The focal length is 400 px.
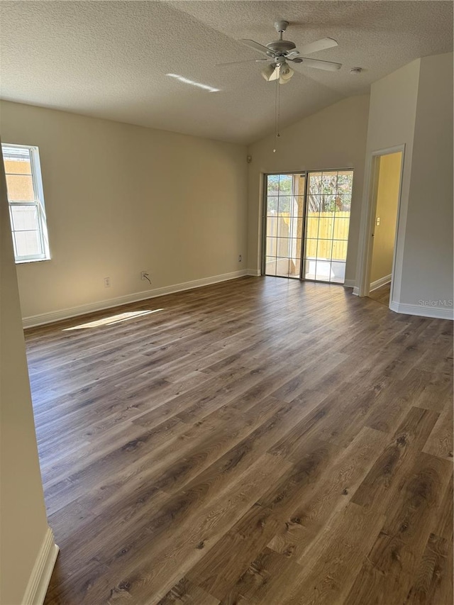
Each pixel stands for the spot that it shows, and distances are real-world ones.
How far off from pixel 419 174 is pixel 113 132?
4079 mm

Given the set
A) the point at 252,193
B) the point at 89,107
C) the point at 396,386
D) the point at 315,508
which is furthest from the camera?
the point at 252,193

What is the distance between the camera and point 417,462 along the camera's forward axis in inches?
91.7

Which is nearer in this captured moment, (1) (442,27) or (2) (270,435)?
(2) (270,435)

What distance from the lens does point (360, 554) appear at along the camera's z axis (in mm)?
1706

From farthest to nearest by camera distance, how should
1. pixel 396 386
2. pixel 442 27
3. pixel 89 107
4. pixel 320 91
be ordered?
pixel 320 91 > pixel 89 107 > pixel 442 27 > pixel 396 386

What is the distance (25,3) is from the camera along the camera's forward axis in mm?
2953

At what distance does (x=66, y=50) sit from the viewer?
3668 mm

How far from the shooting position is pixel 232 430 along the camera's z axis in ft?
8.70

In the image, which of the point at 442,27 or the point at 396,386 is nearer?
the point at 396,386

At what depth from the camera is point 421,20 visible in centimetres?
380

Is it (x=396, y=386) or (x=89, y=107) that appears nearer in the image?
(x=396, y=386)

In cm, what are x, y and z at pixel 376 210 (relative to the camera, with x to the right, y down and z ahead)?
(232, -143, 622)

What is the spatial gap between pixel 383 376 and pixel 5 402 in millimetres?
2993

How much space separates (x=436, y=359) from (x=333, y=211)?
4.05 meters

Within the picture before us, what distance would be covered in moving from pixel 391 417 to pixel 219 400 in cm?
124

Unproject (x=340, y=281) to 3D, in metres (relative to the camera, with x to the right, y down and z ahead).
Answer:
(2.11, -0.39, 7.42)

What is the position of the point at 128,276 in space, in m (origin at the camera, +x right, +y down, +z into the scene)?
(-1.50, -0.39, 6.07)

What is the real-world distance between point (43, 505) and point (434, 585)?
1.60m

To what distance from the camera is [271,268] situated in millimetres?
8430

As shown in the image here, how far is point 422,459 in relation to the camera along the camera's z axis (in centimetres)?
236

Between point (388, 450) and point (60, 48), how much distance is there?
4.21 metres

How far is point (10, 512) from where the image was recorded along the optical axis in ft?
4.41
